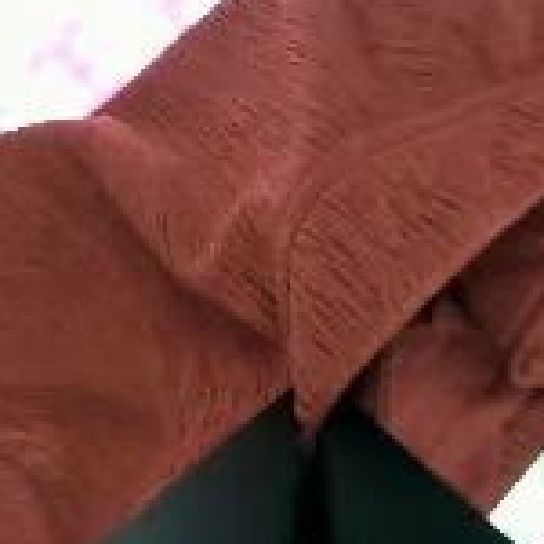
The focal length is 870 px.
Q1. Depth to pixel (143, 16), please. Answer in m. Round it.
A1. about 0.33 meters

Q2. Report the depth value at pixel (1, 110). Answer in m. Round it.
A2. about 0.33 meters

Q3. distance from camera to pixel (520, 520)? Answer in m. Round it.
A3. about 0.35 meters

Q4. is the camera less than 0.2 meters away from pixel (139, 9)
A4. no

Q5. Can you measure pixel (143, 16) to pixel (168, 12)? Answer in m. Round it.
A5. about 0.01 meters

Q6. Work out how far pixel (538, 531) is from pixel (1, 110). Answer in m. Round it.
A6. about 0.27 meters

